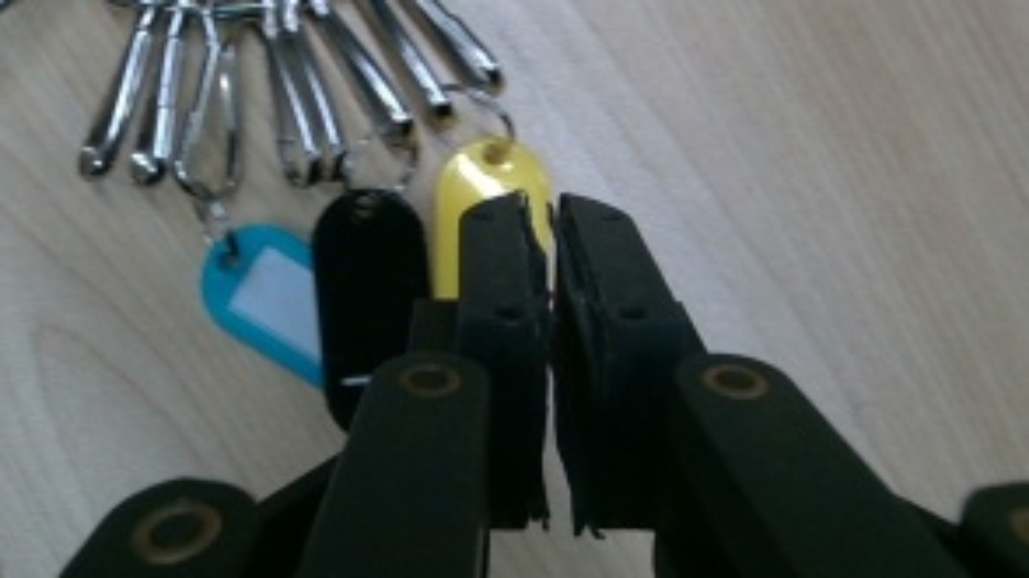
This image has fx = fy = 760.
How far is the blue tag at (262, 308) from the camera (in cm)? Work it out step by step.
Physical size ≈ 2.0 cm
Endpoints: (210, 313), (318, 303)
Size in pixels = √((318 − 210)² + (313 − 303)²) = 108 px
Depth = focal length × physical size ÷ size in pixels = 760 × 2.0 ÷ 108 = 14.1 cm
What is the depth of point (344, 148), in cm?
14.7
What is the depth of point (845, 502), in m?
0.06
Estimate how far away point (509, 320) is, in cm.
8.1
